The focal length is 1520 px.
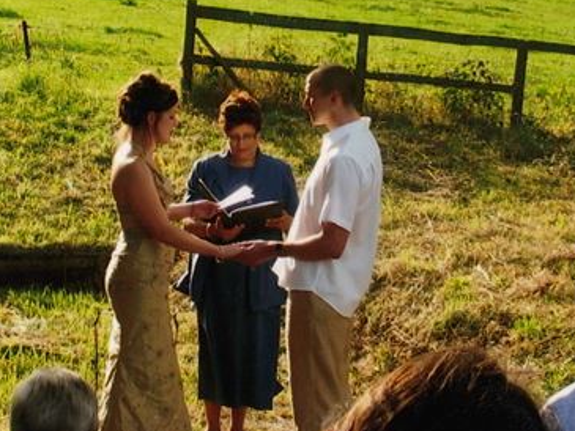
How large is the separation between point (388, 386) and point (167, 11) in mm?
22625

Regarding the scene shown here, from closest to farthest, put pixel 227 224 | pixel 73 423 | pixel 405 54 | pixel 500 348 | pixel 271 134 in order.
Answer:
pixel 73 423 < pixel 227 224 < pixel 500 348 < pixel 271 134 < pixel 405 54

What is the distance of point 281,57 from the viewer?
16.6 metres

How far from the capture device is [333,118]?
20.2 feet

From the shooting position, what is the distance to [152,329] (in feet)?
20.7

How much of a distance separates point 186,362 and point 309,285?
105 inches

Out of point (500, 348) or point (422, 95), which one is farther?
point (422, 95)

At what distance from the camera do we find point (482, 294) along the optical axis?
10131 mm

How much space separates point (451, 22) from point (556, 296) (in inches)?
700

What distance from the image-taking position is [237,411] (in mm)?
7316

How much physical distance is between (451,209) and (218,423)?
5.84m

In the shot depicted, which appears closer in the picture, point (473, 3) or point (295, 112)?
point (295, 112)

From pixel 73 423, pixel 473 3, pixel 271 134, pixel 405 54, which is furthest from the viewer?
pixel 473 3

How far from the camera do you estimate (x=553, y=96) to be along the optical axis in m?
19.0

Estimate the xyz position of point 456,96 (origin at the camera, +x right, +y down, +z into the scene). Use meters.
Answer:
(1.81, -1.28, 16.52)

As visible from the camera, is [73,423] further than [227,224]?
No

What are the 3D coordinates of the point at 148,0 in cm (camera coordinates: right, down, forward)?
(-234, -363, 2564)

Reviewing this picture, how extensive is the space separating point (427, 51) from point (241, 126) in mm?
16601

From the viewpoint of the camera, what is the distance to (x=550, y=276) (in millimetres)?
10558

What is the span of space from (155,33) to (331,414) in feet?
63.8

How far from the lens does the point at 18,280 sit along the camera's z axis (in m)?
10.9

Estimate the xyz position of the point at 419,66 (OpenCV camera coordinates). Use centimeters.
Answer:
(156, -176, 1808)

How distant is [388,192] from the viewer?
44.0 feet
